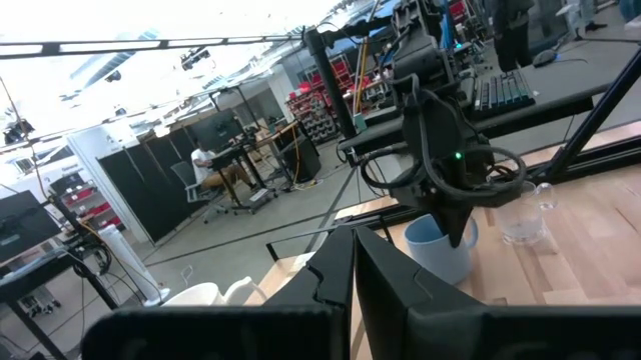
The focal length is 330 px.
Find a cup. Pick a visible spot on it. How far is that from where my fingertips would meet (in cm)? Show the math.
Where the fingertips would meet: at (353, 239), depth ≈ 11.0 cm
Cup: at (444, 259), depth ≈ 48.4 cm
Ahead = object depth - fingertip depth = 48.4 - 11.0 = 37.4 cm
Right of the fingertips ≈ 17.1 cm
Down from the fingertips ≈ 9.5 cm
Distance = √(ahead² + right² + down²) = √(37.4² + 17.1² + 9.5²) = 42.2 cm
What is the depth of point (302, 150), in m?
4.939
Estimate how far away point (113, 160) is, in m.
4.587
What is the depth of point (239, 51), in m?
5.130
